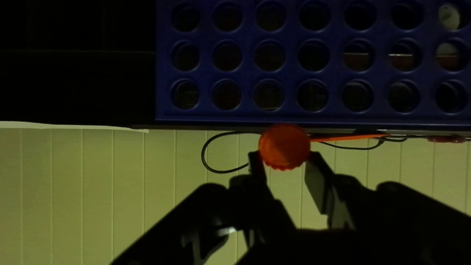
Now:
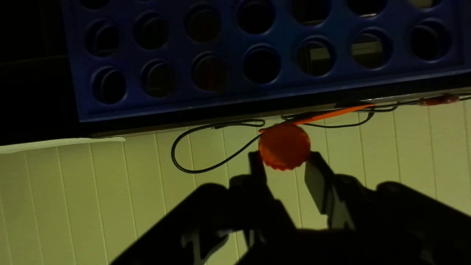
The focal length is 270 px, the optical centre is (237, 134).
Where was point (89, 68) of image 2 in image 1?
[171, 78]
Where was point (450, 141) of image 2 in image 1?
[451, 177]
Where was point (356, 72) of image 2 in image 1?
[388, 113]
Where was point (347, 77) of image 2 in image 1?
[380, 116]
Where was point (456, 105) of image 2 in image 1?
[461, 144]
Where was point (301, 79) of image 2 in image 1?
[343, 112]
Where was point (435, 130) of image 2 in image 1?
[438, 164]
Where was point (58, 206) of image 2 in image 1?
[74, 185]
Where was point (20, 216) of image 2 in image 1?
[37, 189]
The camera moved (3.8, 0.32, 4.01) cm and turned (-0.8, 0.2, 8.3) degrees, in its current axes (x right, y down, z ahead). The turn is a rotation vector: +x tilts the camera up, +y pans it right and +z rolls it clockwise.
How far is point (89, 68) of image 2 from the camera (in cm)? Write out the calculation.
In image 1: (171, 78)
Lens distortion: small
With the camera's turn undone = (171, 78) rotated by (0.8, -0.2, -8.3) degrees = (162, 84)
Shift in x = 162 - 89 = 73 px
Pixels from centre = 162 - 237 = -75 px
Depth = (focal length × move right - pixels from centre × move ahead) / shift = (270 × 3.8 - (-75) × 4.01) / 73 = (1026 - (-300.75)) / 73 = 1326.75 / 73 = 18.2 cm
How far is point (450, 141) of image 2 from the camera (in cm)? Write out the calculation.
In image 1: (451, 177)
Lens distortion: small
With the camera's turn undone = (451, 177) rotated by (0.8, -0.2, -8.3) degrees = (453, 142)
Shift in x = 453 - 450 = 3 px, too small to triangulate
Estimated depth ≈ 62.9 cm
